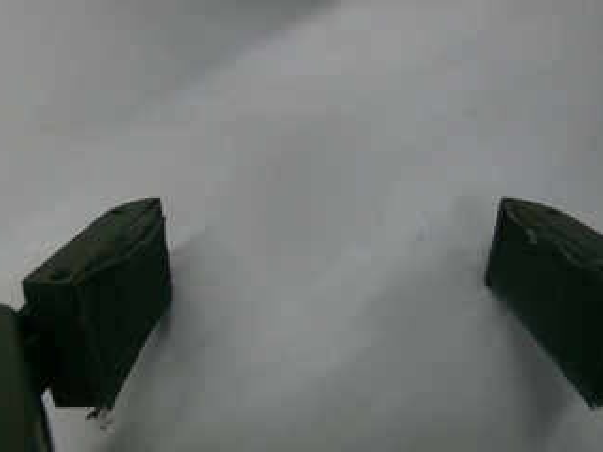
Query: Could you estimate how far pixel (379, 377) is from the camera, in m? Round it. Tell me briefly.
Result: That's 0.09 m.
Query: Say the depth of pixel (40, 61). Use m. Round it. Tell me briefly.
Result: Approximately 0.14 m.
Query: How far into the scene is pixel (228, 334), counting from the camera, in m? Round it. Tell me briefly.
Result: I'd say 0.10 m.
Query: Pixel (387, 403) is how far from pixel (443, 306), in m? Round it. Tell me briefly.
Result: 0.03 m or so.
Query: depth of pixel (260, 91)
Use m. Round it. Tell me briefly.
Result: The camera is 0.13 m from pixel (260, 91).
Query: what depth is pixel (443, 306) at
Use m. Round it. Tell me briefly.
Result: It's 0.10 m away.
